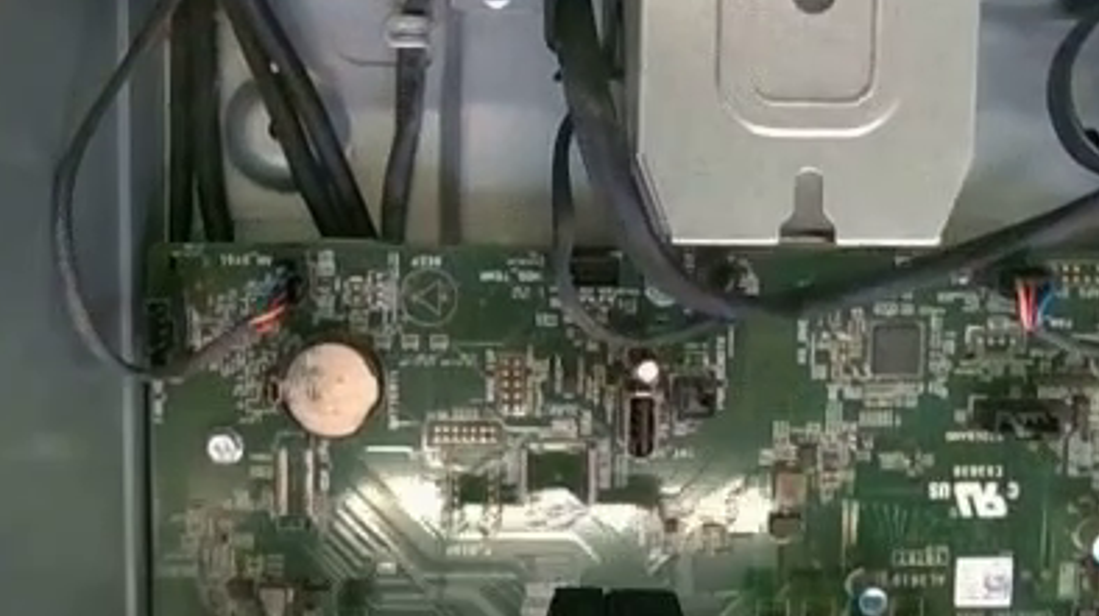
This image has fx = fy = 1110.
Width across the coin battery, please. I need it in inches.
0.8
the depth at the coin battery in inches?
9.3
